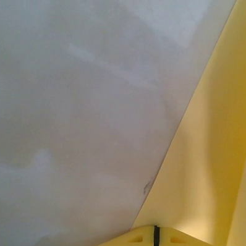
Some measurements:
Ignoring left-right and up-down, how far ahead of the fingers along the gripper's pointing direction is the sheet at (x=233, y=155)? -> The sheet at (x=233, y=155): 1.6 cm.
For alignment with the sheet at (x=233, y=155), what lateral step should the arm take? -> Roughly 3.0 cm right for the sheet at (x=233, y=155).
